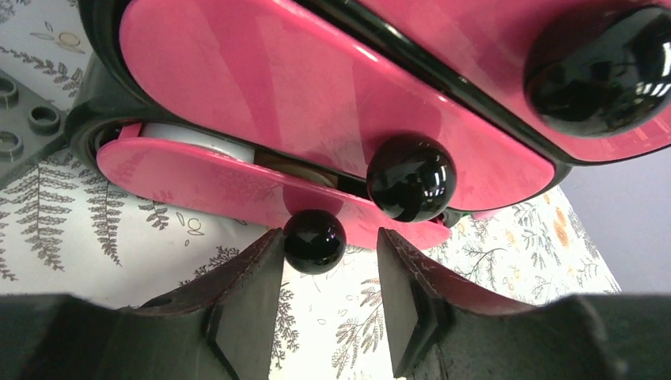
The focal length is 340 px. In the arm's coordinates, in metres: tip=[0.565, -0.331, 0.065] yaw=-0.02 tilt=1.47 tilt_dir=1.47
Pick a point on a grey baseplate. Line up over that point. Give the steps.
Grey baseplate: at (31, 119)
Spot straight below the gripper: (332, 236)
Gap right in the picture: about -0.117 m
Gap up in the picture: about 0.027 m
Picture right, in the arm's axes = (cos(yaw), sin(yaw)) = (cos(-0.02), sin(-0.02)) = (1.000, -0.020)
Picture up, in the arm's axes = (-sin(yaw), cos(yaw)) = (0.020, 1.000)
Move = gap right * picture right + gap up * picture up = -0.117 * (1.000, -0.020) + 0.027 * (0.020, 1.000) = (-0.116, 0.029) m
Target = tip + move = (0.565, -0.331) + (-0.116, 0.029) = (0.449, -0.302) m
Length of the move = sqrt((-0.116)^2 + 0.029^2) = 0.120 m
Lined up before the move (within 0.02 m)? 0.120 >= 0.02, so no
